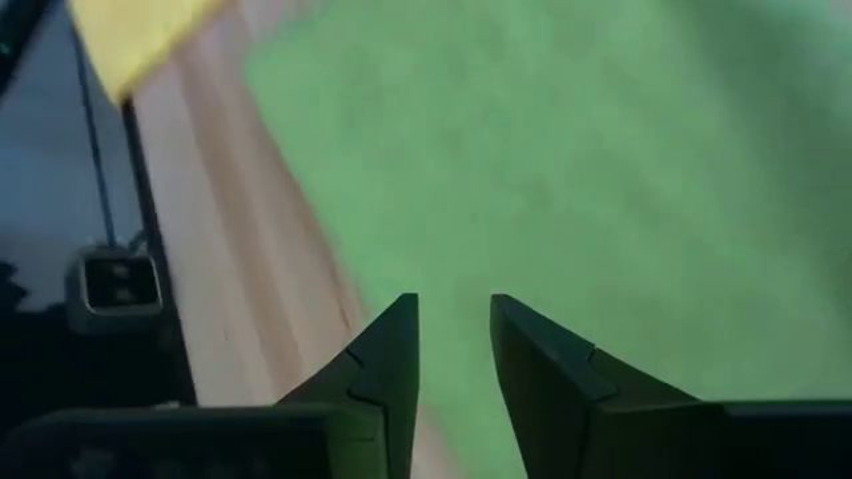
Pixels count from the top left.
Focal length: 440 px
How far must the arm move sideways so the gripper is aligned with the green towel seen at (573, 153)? Right 4.8 cm
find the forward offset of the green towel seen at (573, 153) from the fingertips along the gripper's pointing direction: Around 7.5 cm
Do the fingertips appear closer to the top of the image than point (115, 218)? No
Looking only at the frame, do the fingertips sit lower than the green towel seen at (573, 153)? Yes
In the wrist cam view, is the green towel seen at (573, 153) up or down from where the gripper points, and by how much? Up 2.7 cm
